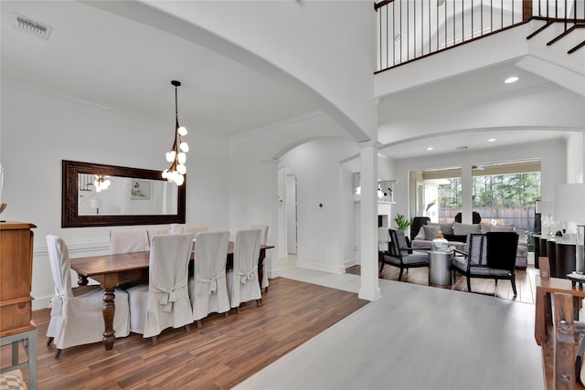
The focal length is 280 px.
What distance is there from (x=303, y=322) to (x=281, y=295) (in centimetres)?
100

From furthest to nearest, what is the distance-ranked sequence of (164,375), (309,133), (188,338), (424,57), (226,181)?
(226,181)
(309,133)
(424,57)
(188,338)
(164,375)

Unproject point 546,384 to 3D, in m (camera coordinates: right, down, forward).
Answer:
(1.63, 1.22, 1.79)

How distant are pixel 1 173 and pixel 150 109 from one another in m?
3.51

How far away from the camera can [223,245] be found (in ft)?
10.5

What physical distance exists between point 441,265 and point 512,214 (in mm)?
4390

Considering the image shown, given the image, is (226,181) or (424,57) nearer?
(424,57)

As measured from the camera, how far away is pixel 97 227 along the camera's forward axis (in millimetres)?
4180

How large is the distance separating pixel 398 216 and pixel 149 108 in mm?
6948

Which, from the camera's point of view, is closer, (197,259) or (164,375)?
(164,375)

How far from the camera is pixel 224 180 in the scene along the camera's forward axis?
19.5 feet

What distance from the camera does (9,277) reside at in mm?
1128

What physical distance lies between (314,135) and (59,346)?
4063mm

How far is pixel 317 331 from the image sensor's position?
2.90 metres

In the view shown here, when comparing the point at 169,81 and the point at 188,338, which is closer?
the point at 188,338

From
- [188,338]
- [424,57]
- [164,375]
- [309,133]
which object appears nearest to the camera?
[164,375]

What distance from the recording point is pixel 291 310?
11.4 feet

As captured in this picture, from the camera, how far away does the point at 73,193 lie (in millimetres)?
3947

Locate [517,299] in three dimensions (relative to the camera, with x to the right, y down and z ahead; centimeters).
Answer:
(316, 146, 389)

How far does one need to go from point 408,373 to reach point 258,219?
12.5ft

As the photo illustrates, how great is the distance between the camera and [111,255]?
3.41 metres

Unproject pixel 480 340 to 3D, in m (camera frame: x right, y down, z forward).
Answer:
(1.81, 1.40, 2.67)

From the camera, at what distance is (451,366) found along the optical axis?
2236 mm
